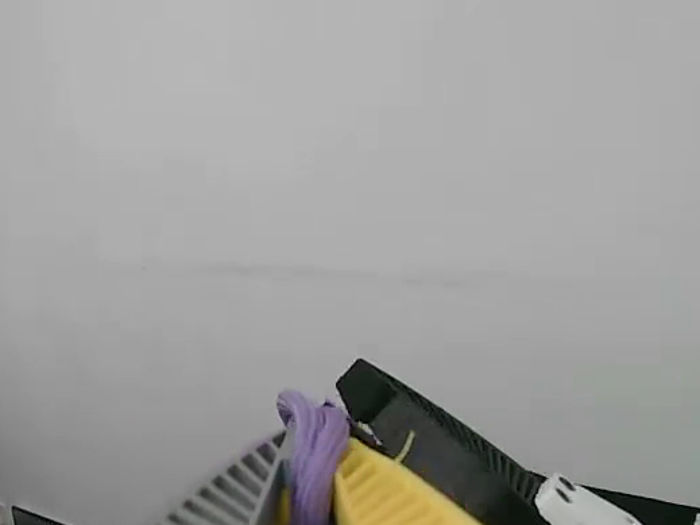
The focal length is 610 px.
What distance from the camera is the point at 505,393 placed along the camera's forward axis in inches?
18.14

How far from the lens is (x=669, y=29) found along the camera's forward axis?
1.144 ft

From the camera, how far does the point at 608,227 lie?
396 millimetres

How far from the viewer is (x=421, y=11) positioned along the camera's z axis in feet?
1.293

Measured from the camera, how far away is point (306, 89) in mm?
439

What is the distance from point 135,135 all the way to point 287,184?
147 mm

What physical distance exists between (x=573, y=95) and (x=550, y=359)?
7.16 inches

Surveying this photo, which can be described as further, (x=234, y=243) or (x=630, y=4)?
(x=234, y=243)

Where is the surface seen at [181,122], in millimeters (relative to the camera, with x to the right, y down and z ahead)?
(-136, -113, 492)

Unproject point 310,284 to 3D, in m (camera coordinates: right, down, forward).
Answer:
(-0.032, 0.017, 0.494)

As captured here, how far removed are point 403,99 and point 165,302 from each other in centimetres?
29.1

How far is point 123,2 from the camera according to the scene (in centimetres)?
47.5

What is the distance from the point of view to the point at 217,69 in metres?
0.463

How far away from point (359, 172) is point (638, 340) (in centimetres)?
22.1

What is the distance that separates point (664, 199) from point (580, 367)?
0.128 meters

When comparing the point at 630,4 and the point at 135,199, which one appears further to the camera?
the point at 135,199

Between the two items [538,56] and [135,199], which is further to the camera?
[135,199]

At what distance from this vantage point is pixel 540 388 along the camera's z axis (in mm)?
449

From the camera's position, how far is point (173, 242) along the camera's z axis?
535mm

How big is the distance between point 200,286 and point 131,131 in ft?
0.471

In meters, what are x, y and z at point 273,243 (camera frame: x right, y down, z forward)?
(-0.062, -0.015, 0.494)
